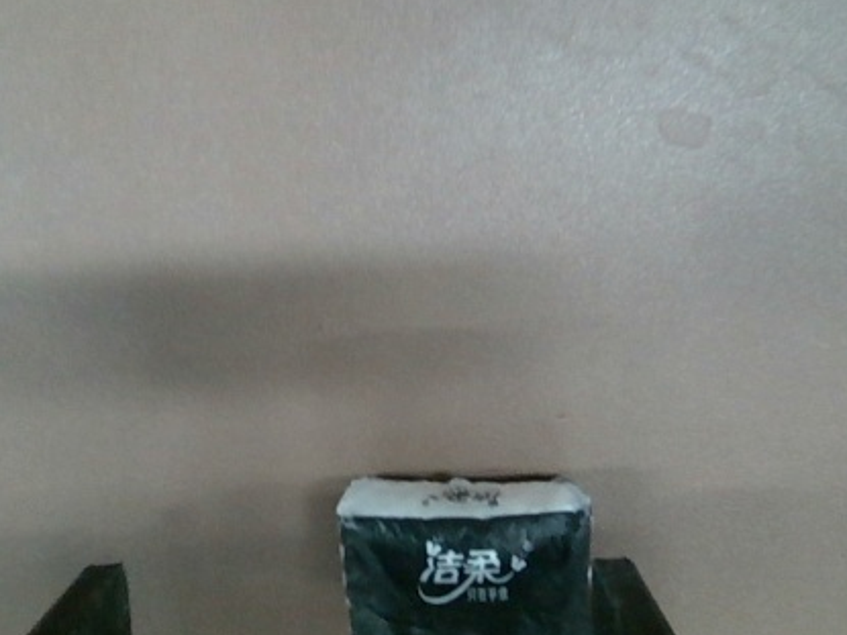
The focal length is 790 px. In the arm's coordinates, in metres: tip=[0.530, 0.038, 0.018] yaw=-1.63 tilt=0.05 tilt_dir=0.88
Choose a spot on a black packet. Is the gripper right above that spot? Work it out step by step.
Black packet: pixel (464, 633)
Where the gripper would land: (361, 576)
Error right in the image: about 0.022 m
Error up in the image: about -0.011 m
Image right, in the arm's axes = (cos(yaw), sin(yaw)) = (cos(-1.63), sin(-1.63)) = (-0.059, -0.998)
Image up, in the arm's axes = (-sin(yaw), cos(yaw)) = (0.998, -0.059)
Move = error right * image right + error up * image up = 0.022 * (-0.059, -0.998) + (-0.011) * (0.998, -0.059) = (-0.012, -0.021) m
Target = tip + move = (0.530, 0.038) + (-0.012, -0.021) = (0.518, 0.017) m
Distance to move = sqrt((-0.012)^2 + (-0.021)^2) = 0.024 m
Lined up (within 0.02 m)? 0.024 >= 0.02, so no
